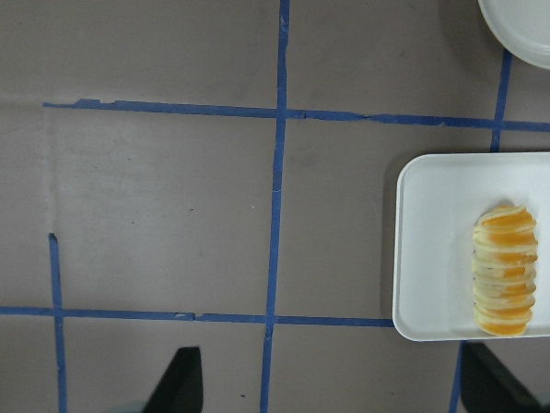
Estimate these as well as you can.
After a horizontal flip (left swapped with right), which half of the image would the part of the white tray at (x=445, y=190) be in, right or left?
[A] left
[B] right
[A] left
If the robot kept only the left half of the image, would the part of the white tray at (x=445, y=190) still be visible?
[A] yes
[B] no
[B] no
